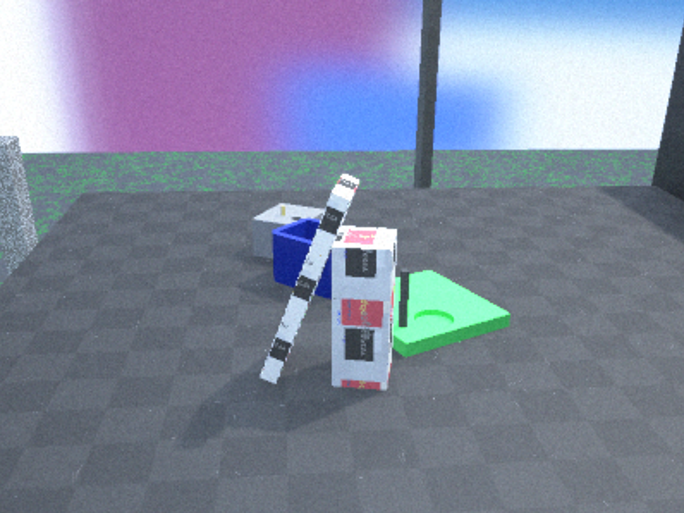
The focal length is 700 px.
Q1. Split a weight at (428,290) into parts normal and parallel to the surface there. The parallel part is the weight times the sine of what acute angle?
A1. about 0°

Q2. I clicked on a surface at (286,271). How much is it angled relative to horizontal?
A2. about 90°

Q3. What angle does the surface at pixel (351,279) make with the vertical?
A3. about 0°

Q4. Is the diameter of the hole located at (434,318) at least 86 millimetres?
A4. no

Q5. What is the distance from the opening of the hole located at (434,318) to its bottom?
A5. about 6 millimetres

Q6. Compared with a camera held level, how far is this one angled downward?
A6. about 21°

